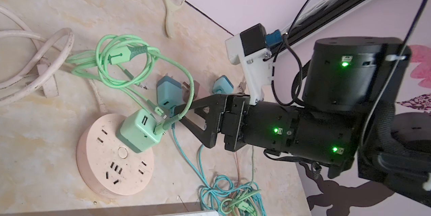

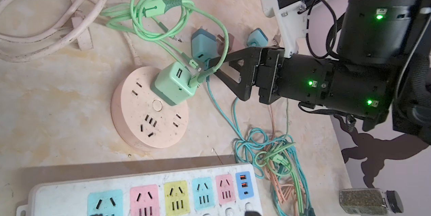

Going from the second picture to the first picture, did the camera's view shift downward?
No
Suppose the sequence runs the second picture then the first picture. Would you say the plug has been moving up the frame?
No
